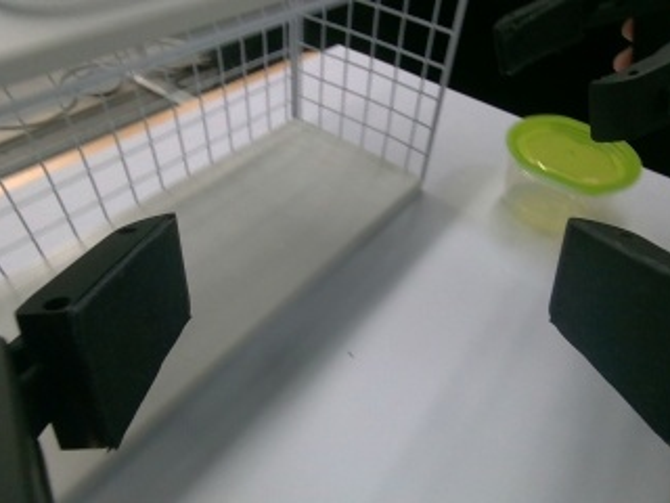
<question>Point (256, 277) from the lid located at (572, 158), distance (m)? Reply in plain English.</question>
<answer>They're about 0.271m apart.</answer>
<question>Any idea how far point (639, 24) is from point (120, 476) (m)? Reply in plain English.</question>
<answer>Looks like 0.331m.</answer>
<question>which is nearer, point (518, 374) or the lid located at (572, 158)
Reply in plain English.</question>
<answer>The nearer one is point (518, 374).</answer>
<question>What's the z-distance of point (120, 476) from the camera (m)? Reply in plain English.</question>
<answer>Roughly 0.232m from the viewpoint.</answer>
